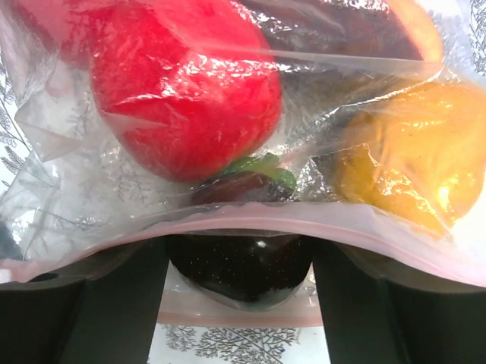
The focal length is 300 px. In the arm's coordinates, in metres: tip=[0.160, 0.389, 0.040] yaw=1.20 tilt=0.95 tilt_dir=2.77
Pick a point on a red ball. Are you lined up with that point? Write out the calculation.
Red ball: pixel (190, 101)
Where the gripper would land if lowered vertically: (240, 223)
Error right in the image: about -0.018 m
Error up in the image: about 0.047 m
Image right, in the arm's axes = (cos(yaw), sin(yaw)) = (cos(1.20), sin(1.20)) = (0.362, 0.932)
Image up, in the arm's axes = (-sin(yaw), cos(yaw)) = (-0.932, 0.362)
Move = error right * image right + error up * image up = -0.018 * (0.362, 0.932) + 0.047 * (-0.932, 0.362) = (-0.050, 0.000) m
New position = tip + move = (0.160, 0.389) + (-0.050, 0.000) = (0.110, 0.389) m
Distance to move = sqrt((-0.050)^2 + 0.000^2) = 0.050 m
Lined up (within 0.02 m)? 0.050 >= 0.02, so no
